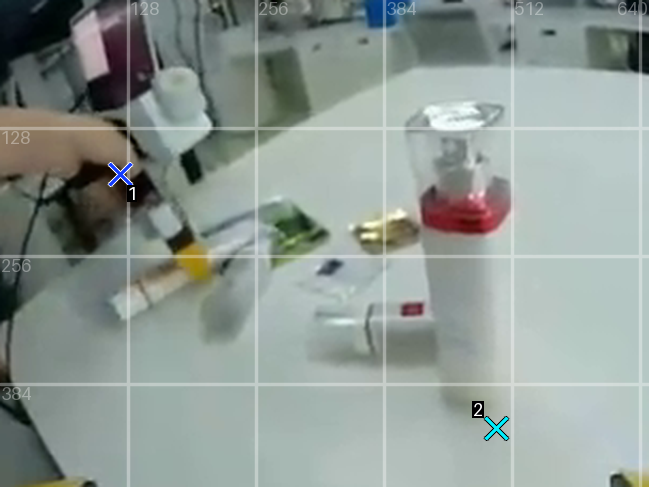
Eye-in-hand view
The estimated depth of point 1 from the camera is 38.6 centimetres.
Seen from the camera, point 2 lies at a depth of 22.8 centimetres.
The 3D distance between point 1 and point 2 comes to 36.8 centimetres.
